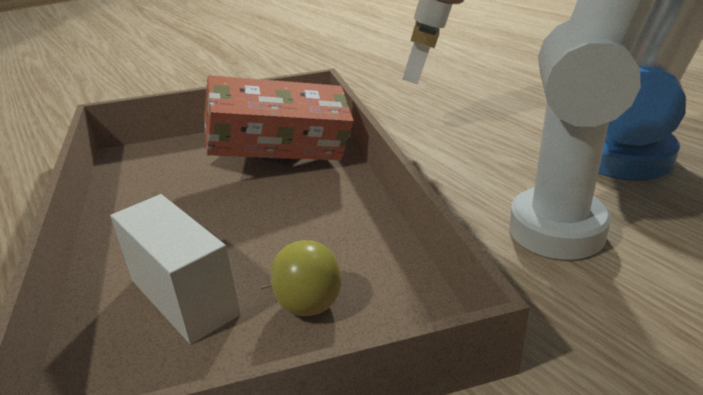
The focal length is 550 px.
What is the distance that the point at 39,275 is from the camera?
1.711 feet

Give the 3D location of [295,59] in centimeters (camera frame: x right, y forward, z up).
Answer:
(-12.3, 120.9, 30.3)

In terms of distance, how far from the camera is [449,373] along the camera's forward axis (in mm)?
435

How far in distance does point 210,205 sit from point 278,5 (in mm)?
1111

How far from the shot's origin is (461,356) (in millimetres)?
429

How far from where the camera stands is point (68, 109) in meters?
1.024

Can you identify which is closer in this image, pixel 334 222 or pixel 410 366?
pixel 410 366

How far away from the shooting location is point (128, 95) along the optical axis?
1.071 m

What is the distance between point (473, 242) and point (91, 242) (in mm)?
443

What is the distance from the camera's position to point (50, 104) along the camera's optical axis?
104.9cm

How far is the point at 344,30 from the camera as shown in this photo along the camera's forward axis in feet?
4.529

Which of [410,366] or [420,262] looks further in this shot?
[420,262]

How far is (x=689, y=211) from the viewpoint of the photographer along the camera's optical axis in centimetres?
64.6

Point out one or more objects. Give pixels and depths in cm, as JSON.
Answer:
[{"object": "box", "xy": [177, 266], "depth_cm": 46.5}]

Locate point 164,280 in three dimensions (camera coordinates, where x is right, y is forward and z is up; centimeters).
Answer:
(-16.3, 48.2, -7.3)

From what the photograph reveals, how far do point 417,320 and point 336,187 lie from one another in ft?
0.856

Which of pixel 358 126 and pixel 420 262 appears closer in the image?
pixel 420 262

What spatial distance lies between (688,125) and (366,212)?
21.04 inches
